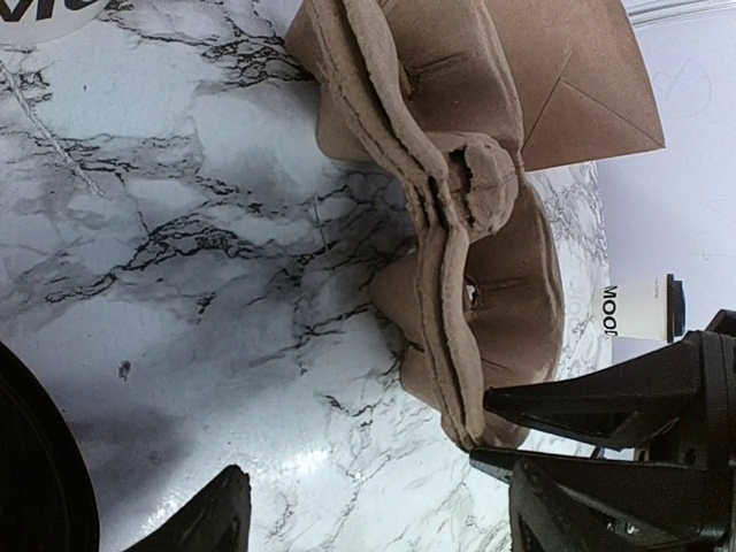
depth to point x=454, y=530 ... 20.4 centimeters
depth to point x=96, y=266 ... 8.7 centimeters
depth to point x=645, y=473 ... 8.4 centimeters
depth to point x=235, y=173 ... 11.9 centimeters
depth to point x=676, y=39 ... 46.2 centimeters
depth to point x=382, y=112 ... 9.2 centimeters
